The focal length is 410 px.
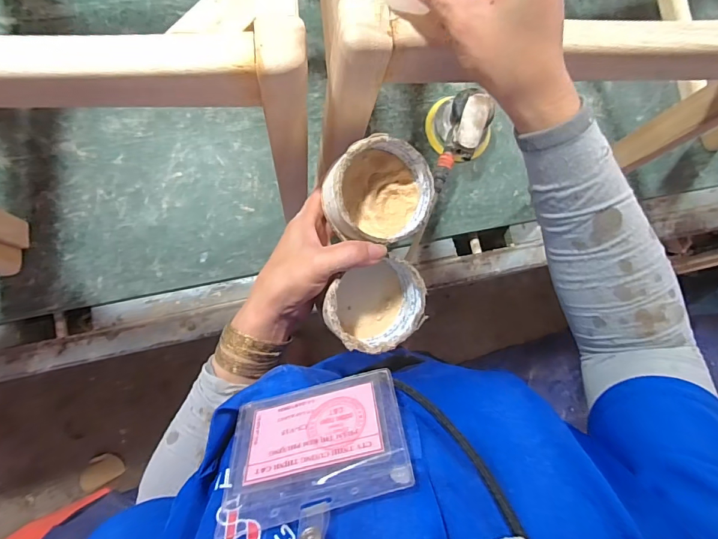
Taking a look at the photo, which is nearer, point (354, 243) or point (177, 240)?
point (354, 243)

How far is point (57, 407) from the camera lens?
4.120ft

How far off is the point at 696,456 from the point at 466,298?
1.233 metres

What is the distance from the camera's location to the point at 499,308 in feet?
4.597

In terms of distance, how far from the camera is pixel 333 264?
11.98 inches

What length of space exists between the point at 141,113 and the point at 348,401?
64.7 centimetres

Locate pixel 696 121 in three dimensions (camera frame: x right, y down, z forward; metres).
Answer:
(0.373, -0.164, 0.461)

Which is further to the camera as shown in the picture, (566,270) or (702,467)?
(566,270)

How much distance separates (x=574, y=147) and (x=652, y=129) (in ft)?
1.197

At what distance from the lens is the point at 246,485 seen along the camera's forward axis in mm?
220

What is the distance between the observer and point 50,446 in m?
1.244

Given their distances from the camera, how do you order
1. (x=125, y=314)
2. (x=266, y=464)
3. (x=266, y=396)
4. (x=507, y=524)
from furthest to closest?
(x=125, y=314) > (x=266, y=396) > (x=266, y=464) > (x=507, y=524)

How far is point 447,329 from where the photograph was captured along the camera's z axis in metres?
1.485

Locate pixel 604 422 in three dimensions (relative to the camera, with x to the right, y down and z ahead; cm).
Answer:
(17.0, 10.6, 28.7)

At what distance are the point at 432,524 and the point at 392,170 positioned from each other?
26.4 centimetres

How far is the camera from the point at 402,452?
0.215 m

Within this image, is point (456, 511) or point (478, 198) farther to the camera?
point (478, 198)

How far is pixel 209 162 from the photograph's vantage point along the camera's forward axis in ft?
2.239

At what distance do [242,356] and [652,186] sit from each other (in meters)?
0.869

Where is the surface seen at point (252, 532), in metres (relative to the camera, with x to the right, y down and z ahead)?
(-0.054, 0.134, 0.209)

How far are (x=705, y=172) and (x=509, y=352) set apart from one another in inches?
29.95

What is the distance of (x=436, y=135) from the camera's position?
0.730 meters

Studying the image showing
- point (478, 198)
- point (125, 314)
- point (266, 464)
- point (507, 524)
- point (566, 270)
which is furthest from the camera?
point (478, 198)
